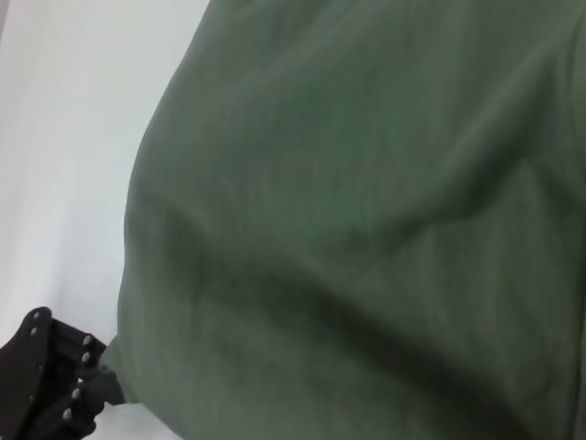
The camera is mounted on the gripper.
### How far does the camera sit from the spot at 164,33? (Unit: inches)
19.5 in

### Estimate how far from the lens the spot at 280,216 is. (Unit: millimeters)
328 mm

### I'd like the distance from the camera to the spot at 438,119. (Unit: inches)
11.1 in

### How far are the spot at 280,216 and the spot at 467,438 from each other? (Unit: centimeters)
12.4 cm

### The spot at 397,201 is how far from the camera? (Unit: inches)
11.1 in

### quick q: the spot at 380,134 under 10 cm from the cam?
No

